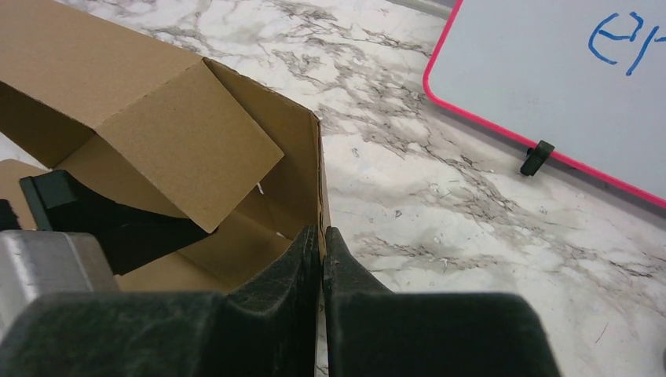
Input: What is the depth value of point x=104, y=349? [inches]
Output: Around 1.2 inches
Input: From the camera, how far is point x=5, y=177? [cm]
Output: Around 35.3 centimetres
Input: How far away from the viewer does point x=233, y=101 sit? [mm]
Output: Around 159 millimetres
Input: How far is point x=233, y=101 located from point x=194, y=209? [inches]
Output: Around 2.1 inches
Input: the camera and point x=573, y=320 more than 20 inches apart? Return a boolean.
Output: False
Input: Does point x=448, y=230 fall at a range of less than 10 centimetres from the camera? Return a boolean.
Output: False
